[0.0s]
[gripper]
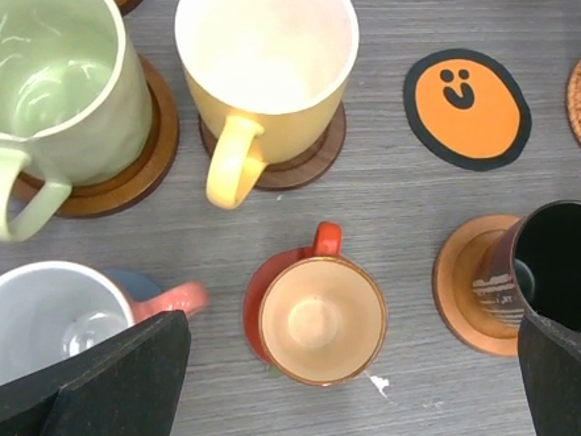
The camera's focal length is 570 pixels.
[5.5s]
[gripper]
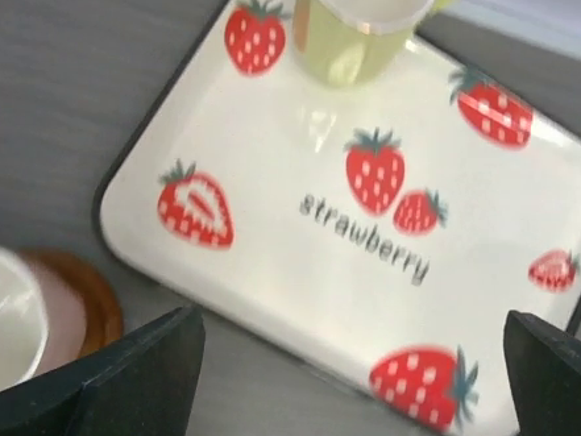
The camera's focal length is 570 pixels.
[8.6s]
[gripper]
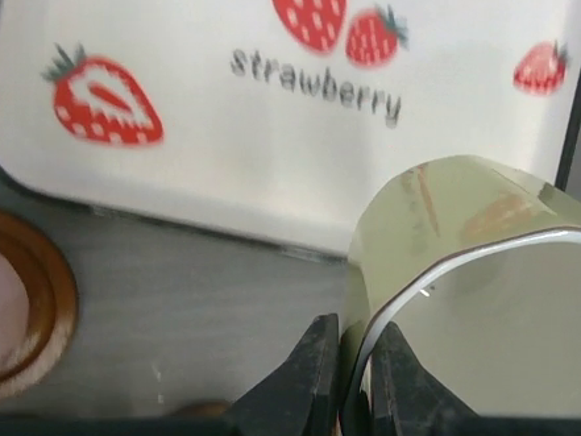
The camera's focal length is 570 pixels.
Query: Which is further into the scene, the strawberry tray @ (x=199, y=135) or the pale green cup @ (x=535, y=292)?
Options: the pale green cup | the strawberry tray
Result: the strawberry tray
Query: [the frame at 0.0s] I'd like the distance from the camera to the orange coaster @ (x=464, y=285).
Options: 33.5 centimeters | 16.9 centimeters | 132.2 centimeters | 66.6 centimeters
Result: 33.5 centimeters
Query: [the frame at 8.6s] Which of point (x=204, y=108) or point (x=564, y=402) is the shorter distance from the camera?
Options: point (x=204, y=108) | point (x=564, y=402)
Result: point (x=564, y=402)
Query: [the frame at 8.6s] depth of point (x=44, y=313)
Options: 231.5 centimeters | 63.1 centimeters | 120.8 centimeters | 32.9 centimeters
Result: 32.9 centimeters
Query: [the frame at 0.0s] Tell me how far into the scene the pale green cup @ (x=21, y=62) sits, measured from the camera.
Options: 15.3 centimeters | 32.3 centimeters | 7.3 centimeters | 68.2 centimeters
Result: 32.3 centimeters
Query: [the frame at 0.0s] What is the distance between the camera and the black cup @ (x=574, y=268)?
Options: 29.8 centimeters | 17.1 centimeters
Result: 29.8 centimeters
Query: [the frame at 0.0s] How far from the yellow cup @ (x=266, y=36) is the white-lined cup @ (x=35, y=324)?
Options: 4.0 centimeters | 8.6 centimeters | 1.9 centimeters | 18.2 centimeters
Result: 18.2 centimeters
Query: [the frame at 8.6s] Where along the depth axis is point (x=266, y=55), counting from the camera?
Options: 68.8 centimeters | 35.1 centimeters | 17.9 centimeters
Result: 35.1 centimeters
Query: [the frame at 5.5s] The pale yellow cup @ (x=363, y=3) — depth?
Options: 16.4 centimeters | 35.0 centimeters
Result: 35.0 centimeters
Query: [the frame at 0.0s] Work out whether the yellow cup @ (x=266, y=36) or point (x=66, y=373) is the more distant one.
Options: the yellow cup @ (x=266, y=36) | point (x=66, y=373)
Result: the yellow cup @ (x=266, y=36)
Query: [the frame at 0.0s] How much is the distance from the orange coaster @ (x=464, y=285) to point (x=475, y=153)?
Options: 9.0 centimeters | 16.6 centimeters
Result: 9.0 centimeters
